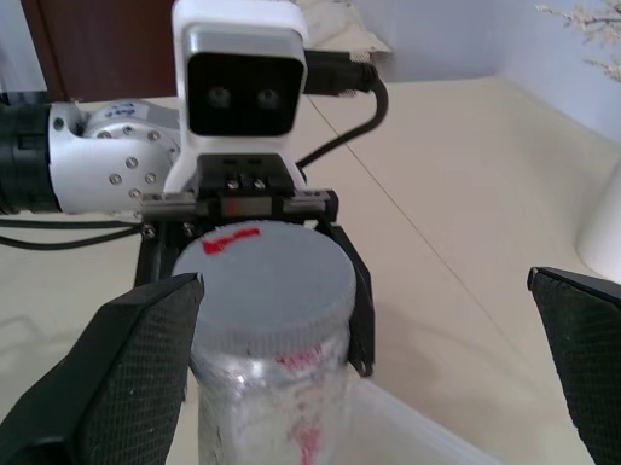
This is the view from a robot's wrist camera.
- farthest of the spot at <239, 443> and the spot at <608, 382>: the spot at <239, 443>
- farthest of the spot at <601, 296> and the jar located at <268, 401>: the jar located at <268, 401>
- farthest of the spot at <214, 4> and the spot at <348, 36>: the spot at <348, 36>
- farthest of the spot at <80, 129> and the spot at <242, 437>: the spot at <80, 129>
